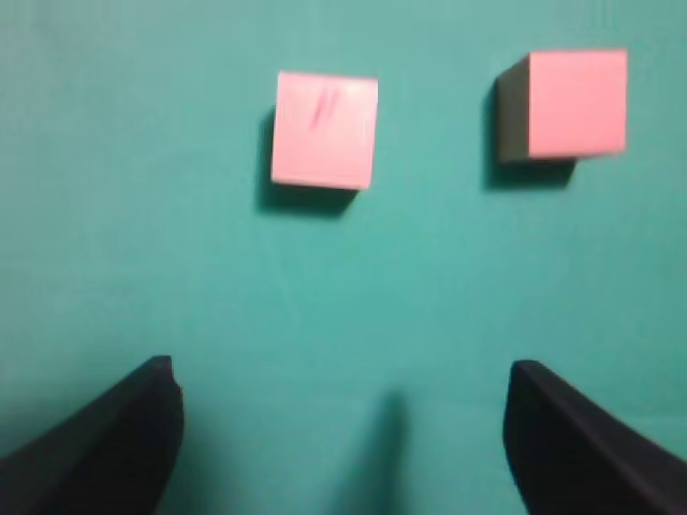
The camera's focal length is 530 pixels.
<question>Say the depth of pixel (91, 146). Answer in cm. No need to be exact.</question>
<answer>19</answer>
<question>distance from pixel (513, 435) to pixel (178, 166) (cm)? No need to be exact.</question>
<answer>14</answer>
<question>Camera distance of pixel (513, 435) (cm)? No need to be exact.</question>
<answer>11</answer>
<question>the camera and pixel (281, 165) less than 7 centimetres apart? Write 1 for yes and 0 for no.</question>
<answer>0</answer>
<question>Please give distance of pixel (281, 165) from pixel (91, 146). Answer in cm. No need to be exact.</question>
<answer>8</answer>
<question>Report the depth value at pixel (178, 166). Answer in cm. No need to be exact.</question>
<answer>19</answer>
